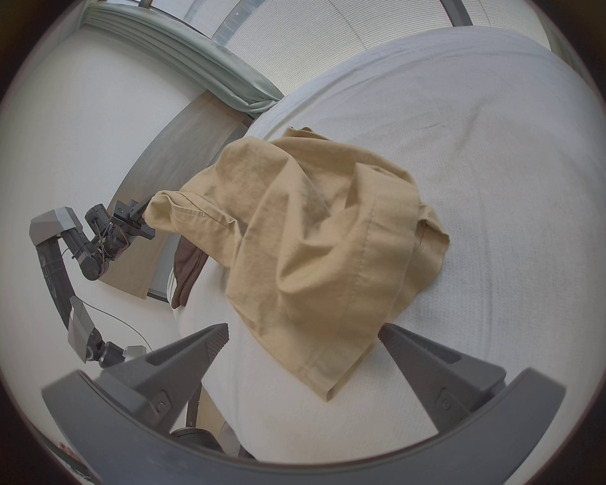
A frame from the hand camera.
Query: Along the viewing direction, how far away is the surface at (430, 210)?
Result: 10.7 centimetres.
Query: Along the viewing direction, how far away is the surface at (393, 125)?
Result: 17.9 centimetres.
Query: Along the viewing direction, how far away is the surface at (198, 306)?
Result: 34.8 centimetres.
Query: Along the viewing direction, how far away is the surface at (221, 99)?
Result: 89.0 centimetres.
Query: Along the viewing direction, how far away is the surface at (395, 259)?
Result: 6.7 centimetres.
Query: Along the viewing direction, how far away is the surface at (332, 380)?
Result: 10.4 centimetres.
